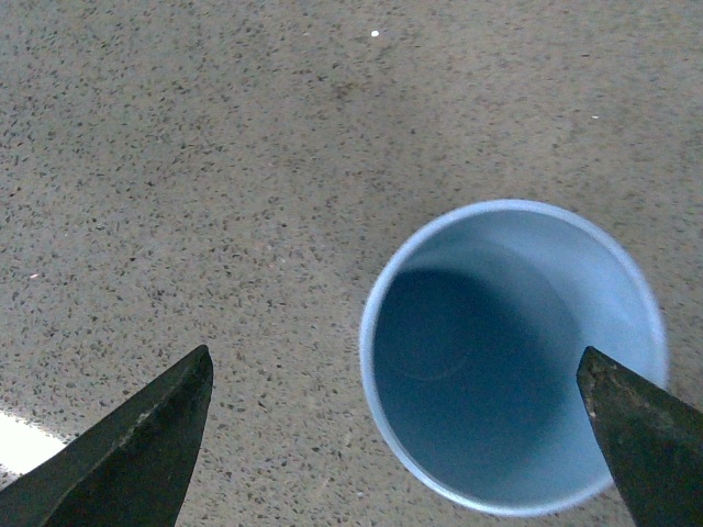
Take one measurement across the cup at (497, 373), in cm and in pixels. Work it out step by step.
True size ~ 7.6 cm
Endpoints: (435, 490), (582, 217)
Size in the image = sqrt((582 - 435)**2 + (490 - 217)**2) = 310 px
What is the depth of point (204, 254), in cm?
20.9
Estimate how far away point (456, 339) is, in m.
0.21
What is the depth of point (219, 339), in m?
0.20
